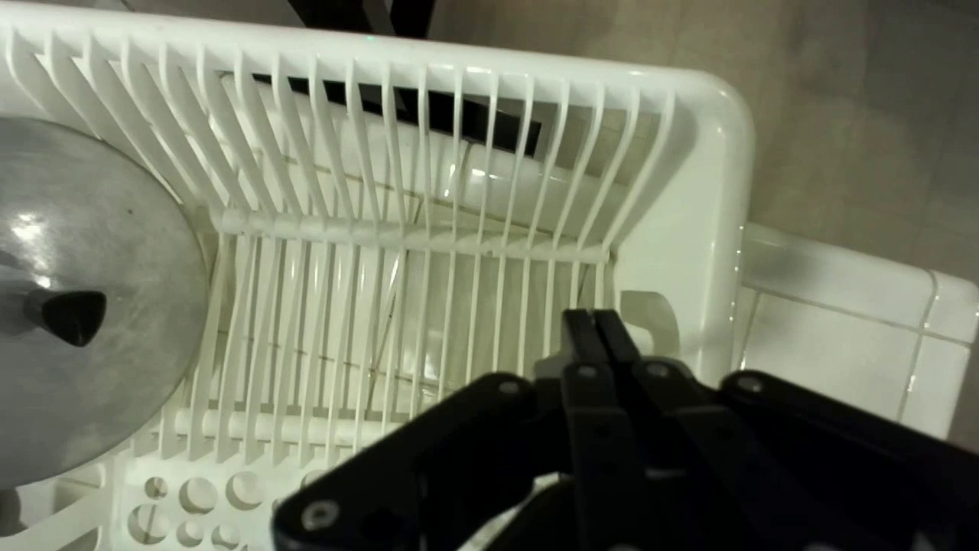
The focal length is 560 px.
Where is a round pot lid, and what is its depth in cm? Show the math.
Position in the image: (92, 230)
Opposite edges: (104, 143), (104, 453)
Apparent size = 453 - 143 = 310 px
Physical size ~ 14.7 cm
Distance from the camera = focal length * physical size / apparent size = 560 * 14.7 / 310 = 26.6 cm
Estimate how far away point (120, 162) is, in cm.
26.3
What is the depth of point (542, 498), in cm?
9.2
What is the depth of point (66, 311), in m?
0.222
